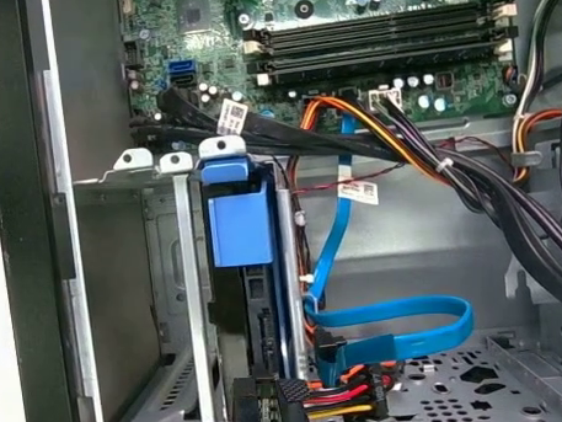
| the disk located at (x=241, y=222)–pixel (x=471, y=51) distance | 8 inches |
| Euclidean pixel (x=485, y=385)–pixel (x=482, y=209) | 4 inches |
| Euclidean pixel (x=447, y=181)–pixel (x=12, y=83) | 8 inches |
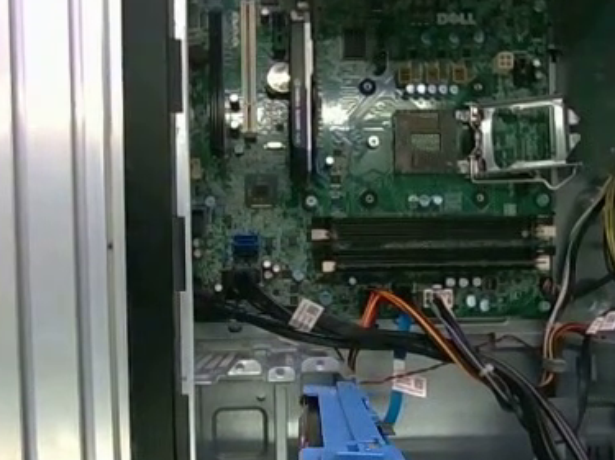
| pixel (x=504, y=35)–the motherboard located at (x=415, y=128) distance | 4 inches |
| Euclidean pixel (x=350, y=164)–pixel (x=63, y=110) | 8 inches |
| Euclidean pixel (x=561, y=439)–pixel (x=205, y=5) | 14 inches |
